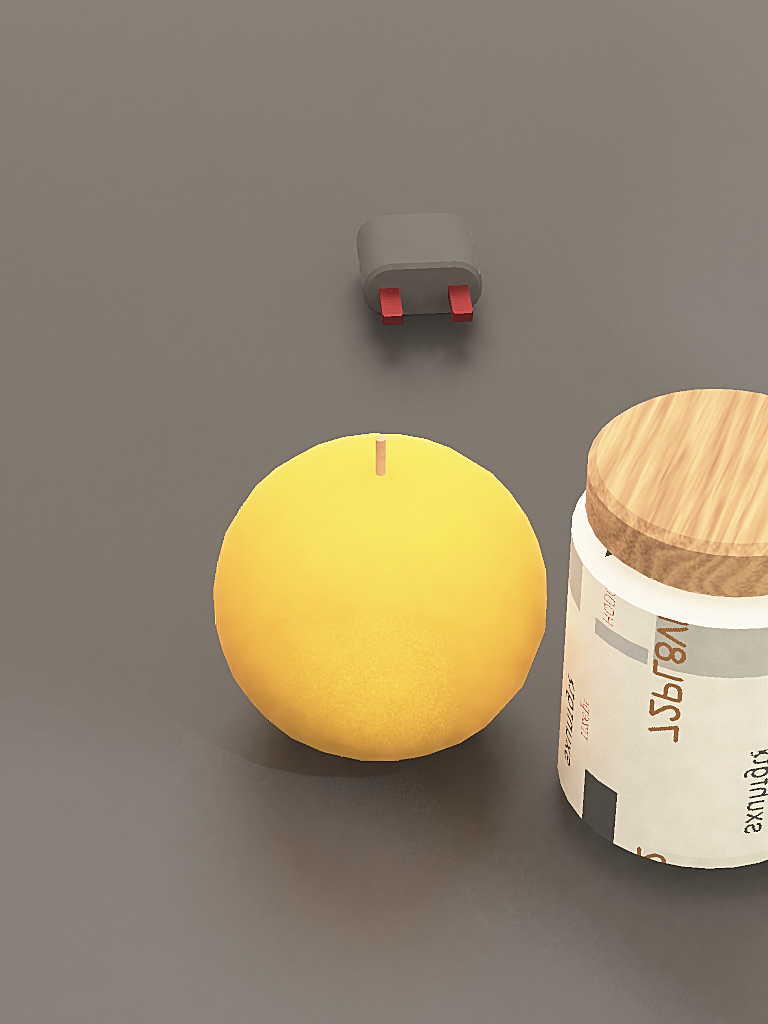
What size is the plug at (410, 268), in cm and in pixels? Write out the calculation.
Actual size ≈ 3.8 cm
Edge pixels: (360, 271), (478, 266)
Apparent size = √((478 − 360)² + (271 − 266)²) = 118 px
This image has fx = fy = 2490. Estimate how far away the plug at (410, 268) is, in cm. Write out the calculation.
Distance = focal length × actual size / apparent size = 2490 × 3.8 / 118 = 80.2 cm
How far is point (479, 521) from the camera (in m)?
0.596
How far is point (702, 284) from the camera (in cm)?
81.5
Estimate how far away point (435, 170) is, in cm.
87.5
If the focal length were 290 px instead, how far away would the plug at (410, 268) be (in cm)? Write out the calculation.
Distance = focal length × actual size / apparent size = 290 × 3.8 / 118 = 9.3 cm
